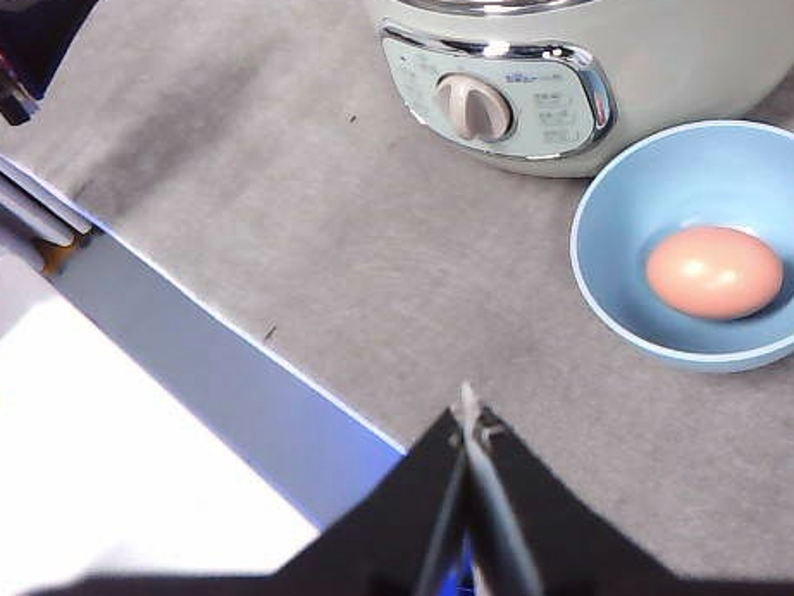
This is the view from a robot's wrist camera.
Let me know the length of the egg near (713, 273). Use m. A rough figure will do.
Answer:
roughly 0.06 metres
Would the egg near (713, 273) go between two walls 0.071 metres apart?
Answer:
yes
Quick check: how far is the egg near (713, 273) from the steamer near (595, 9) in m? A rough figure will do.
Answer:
roughly 0.12 metres
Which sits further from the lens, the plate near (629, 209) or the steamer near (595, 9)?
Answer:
the plate
